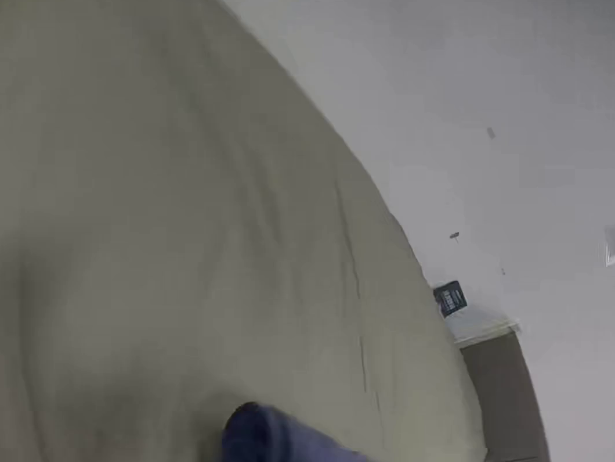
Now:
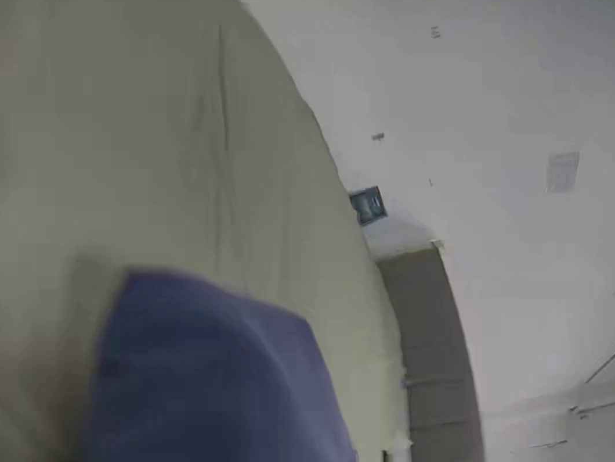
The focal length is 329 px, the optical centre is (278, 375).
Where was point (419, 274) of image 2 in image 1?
[498, 358]
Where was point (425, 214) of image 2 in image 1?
[501, 301]
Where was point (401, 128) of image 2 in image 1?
[474, 226]
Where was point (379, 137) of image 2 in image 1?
[455, 235]
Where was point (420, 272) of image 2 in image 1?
[499, 356]
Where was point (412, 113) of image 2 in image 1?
[481, 211]
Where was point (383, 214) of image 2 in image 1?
[463, 304]
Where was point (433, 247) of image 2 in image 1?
[510, 331]
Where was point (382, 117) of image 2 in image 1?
[456, 218]
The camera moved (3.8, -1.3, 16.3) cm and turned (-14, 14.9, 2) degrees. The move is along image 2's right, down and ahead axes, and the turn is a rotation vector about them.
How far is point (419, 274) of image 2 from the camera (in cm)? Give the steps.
Match in image 1: (498, 358)
Lens distortion: too large to triangulate
Depth: about 129.9 cm
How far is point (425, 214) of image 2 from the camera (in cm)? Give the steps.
Match in image 1: (501, 301)
Lens distortion: too large to triangulate
Depth: about 124.3 cm
